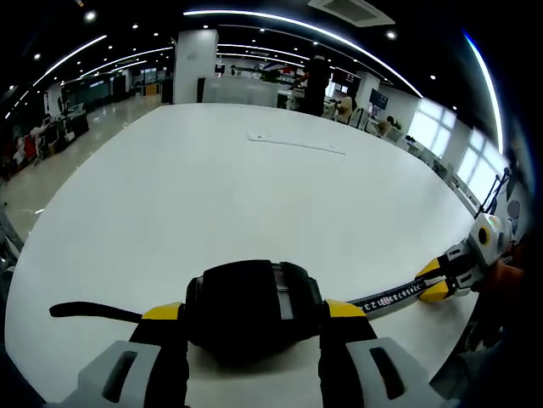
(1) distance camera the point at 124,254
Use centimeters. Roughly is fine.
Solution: 16 cm
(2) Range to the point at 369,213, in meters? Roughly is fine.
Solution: 0.28 m
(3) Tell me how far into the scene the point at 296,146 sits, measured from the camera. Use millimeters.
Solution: 446 mm
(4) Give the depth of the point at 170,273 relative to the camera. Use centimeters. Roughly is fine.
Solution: 16 cm
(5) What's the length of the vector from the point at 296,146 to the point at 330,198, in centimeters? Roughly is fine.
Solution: 22 cm
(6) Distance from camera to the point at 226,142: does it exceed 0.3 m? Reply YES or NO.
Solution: YES
